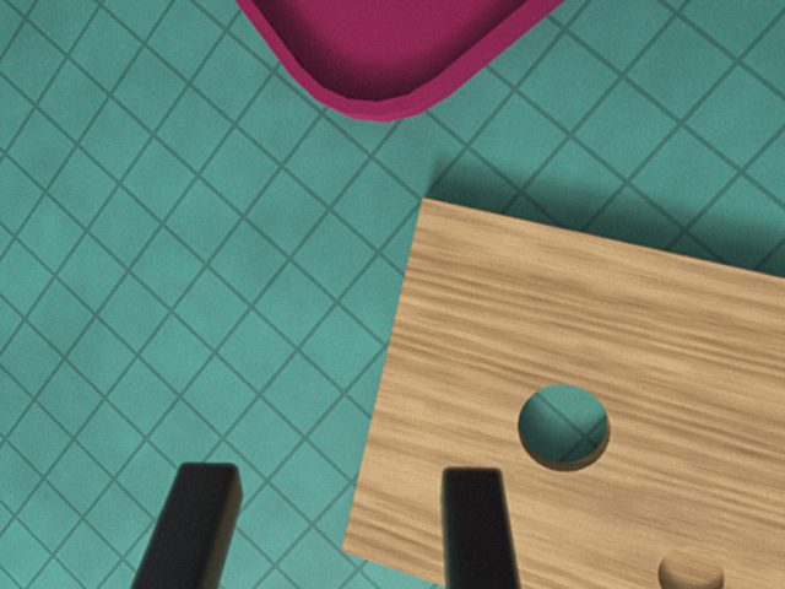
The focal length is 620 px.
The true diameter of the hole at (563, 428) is 30 mm.
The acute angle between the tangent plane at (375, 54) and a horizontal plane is 0°.
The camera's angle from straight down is 14°.
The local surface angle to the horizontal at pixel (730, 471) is 0°.
